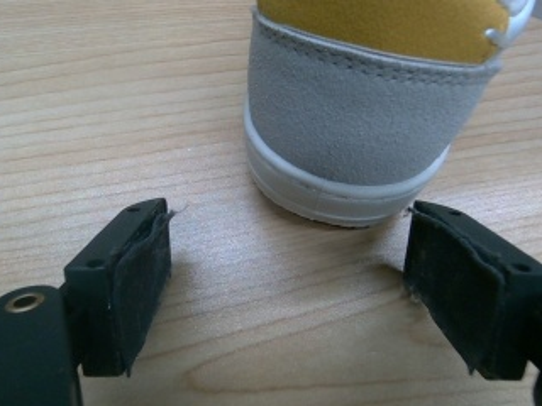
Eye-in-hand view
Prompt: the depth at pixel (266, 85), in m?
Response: around 0.086 m

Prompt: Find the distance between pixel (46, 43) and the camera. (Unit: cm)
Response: around 15.1 cm

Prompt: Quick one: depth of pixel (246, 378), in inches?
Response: around 3.7 in

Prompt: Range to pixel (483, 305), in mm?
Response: around 68 mm

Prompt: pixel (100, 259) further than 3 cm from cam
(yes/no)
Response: yes

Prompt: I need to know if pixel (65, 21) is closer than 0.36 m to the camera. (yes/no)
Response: yes

